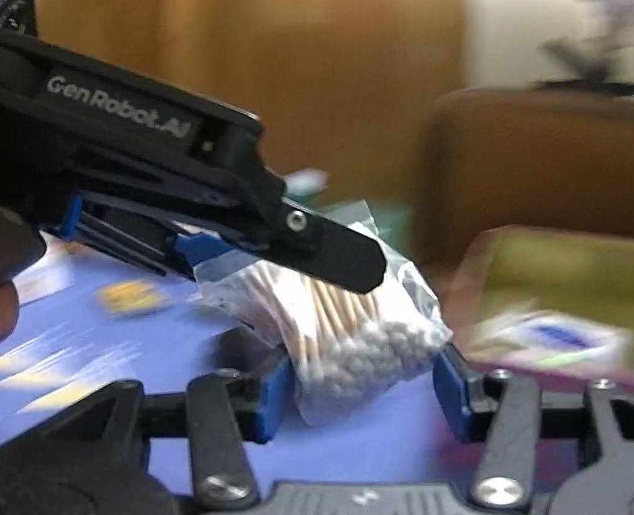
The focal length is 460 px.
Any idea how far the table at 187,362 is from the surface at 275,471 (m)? 0.139m or so.
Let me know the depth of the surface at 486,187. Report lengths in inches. The surface at 486,187 sits about 18.5in away.
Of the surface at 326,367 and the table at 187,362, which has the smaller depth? The surface at 326,367 sits closer.
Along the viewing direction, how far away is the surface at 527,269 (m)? It's 0.450m away.
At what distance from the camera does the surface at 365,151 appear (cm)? I'd estimate 53.6cm.
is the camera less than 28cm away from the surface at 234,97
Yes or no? No.
